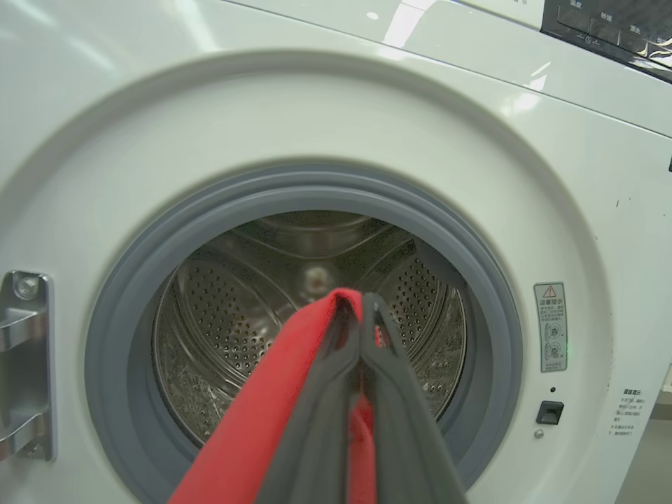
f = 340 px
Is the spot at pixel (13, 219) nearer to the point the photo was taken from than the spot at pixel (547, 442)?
Yes.

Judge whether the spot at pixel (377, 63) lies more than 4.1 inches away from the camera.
Yes.

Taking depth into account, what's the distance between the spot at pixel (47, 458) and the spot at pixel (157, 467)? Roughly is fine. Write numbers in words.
Three inches.

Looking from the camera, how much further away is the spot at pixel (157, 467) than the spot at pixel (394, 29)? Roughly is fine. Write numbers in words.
Three inches.

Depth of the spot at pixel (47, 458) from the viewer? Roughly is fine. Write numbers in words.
Nine inches.

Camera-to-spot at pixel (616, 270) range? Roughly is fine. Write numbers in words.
Nine inches.

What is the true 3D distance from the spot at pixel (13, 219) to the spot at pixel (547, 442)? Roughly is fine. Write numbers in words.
Sixteen inches.

